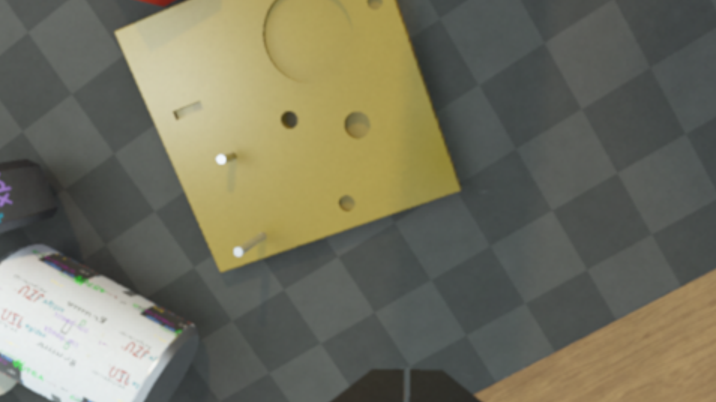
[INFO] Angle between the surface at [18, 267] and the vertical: 27°
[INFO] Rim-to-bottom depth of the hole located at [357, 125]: 0.6 centimetres
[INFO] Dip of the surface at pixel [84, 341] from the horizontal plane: 34°
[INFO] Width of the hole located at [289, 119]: 1.0 centimetres
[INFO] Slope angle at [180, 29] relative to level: 0°
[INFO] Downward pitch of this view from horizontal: 76°
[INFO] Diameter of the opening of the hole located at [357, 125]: 1.5 centimetres
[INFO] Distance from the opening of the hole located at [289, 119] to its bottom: 1.0 centimetres
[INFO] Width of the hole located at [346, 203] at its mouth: 0.9 centimetres
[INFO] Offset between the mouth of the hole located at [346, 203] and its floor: 0.5 centimetres
